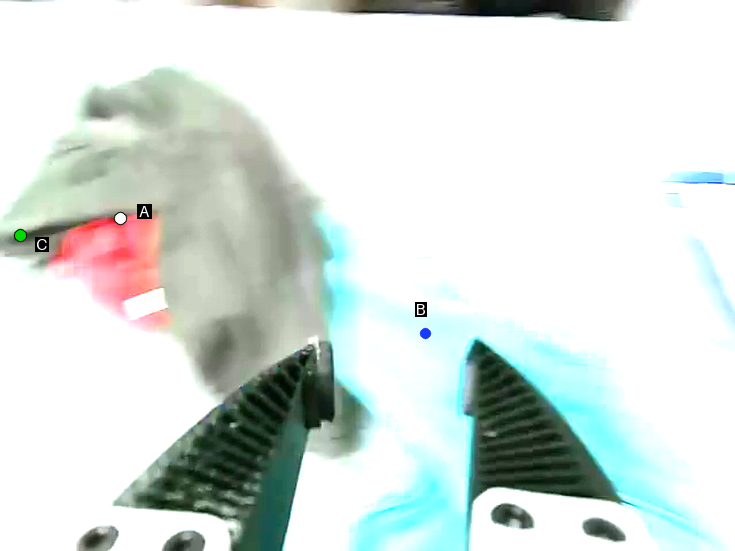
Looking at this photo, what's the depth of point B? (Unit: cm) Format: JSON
{"answer_cm": 34.8}
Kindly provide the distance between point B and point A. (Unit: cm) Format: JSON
{"answer_cm": 22.0}
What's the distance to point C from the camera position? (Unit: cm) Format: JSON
{"answer_cm": 36.7}
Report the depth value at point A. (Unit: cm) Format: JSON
{"answer_cm": 35.5}
